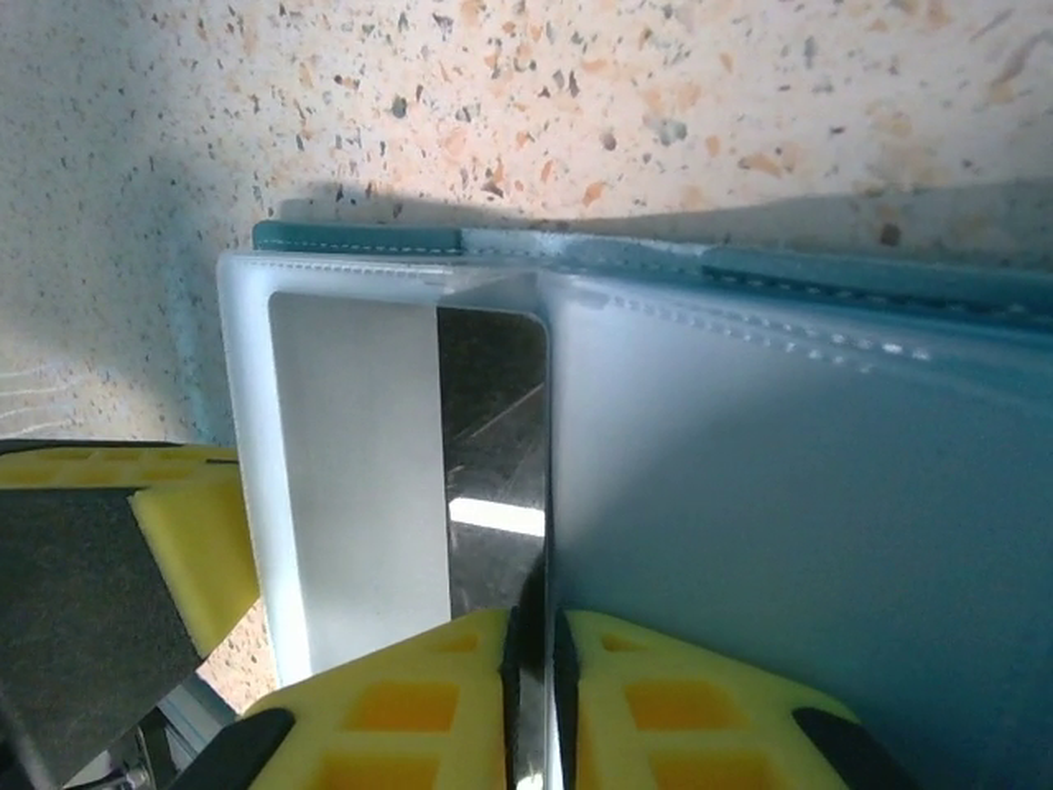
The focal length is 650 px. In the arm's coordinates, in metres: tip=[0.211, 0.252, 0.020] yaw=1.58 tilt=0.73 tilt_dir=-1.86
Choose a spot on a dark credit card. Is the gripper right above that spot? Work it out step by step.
Dark credit card: at (491, 446)
Spot straight below the gripper: (542, 638)
Error right in the picture ≈ -0.009 m
Error up in the picture ≈ 0.027 m
Picture right, in the arm's axes = (cos(yaw), sin(yaw)) = (cos(1.58), sin(1.58)) = (-0.009, 1.000)
Picture up, in the arm's axes = (-sin(yaw), cos(yaw)) = (-1.000, -0.009)
Move = error right × picture right + error up × picture up = -0.009 × (-0.009, 1.000) + 0.027 × (-1.000, -0.009) = (-0.027, -0.009) m
Target = tip + move = (0.211, 0.252) + (-0.027, -0.009) = (0.184, 0.243) m
Length of the move = √((-0.027)² + (-0.009)²) = 0.028 m
Lined up (within 0.02 m)? 0.028 ≥ 0.02, so no
